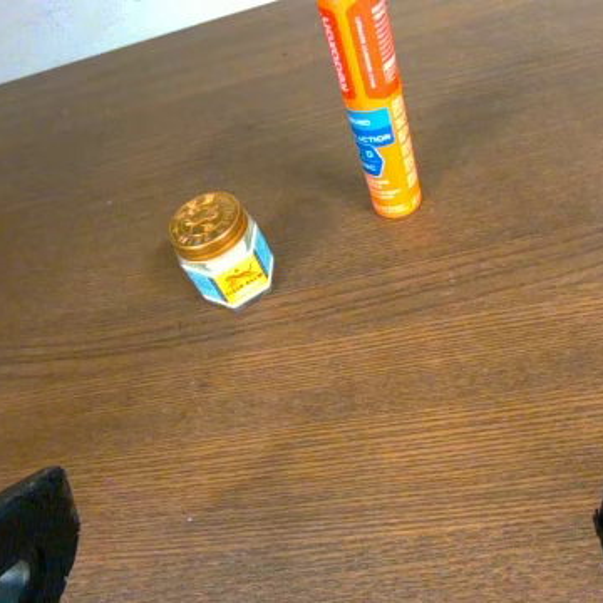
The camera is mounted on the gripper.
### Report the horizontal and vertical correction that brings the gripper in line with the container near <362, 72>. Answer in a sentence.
Along its own axes, the gripper should go toward the container near <362, 72> by 1cm to the right and 6cm up.

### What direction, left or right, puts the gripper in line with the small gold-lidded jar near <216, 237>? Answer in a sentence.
For alignment with the small gold-lidded jar near <216, 237>, the direction of travel is left.

